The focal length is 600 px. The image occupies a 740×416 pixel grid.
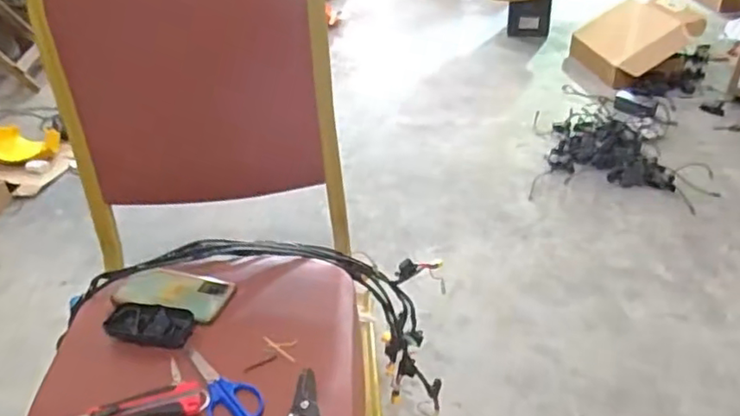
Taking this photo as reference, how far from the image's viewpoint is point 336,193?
2.954ft

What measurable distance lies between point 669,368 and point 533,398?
262mm

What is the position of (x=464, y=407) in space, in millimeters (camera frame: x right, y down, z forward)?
(177, 374, 1125)

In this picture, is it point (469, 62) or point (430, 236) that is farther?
point (469, 62)

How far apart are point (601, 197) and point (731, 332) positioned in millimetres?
476

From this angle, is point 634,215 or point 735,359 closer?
point 735,359

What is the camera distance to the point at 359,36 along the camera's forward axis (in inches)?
101.33

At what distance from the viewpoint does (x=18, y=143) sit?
1.998 meters

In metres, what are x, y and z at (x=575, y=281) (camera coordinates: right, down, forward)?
(0.471, 0.169, 1.388)

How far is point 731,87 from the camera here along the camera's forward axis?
1.866 m

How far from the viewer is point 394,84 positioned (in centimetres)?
232.2

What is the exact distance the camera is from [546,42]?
2.335 metres

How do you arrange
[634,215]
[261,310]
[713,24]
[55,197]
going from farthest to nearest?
[713,24], [55,197], [634,215], [261,310]

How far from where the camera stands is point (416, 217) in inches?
61.81

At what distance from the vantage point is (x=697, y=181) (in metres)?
1.612

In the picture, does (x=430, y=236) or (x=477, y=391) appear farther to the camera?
(x=430, y=236)

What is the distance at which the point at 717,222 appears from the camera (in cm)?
148.7

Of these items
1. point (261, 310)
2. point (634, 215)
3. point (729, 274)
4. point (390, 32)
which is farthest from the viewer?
point (390, 32)

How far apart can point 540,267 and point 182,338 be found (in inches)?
35.66

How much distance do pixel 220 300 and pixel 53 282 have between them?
95.7 centimetres

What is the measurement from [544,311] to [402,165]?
677mm

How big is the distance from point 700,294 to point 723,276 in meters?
0.086

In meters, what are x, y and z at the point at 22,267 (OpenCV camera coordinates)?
(-0.919, 0.156, 1.554)
